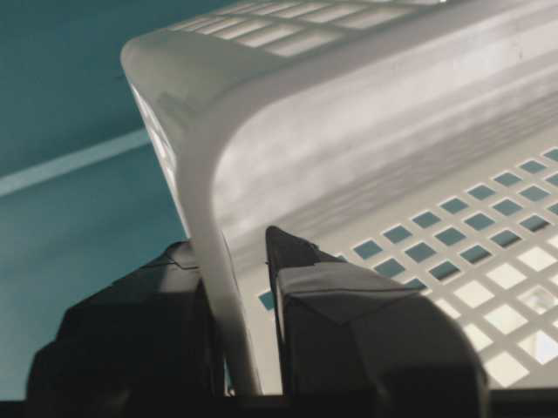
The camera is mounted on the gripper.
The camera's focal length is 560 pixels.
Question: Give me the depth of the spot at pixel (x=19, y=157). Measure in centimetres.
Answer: 43 cm

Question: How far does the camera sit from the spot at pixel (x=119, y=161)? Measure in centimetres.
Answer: 46 cm

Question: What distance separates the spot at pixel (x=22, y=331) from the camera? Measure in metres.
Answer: 0.47 m

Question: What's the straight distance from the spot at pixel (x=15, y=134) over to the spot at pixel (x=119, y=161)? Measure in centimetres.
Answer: 8 cm

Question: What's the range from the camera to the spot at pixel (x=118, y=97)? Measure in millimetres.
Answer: 443 mm

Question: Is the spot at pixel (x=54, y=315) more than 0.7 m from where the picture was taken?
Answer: no

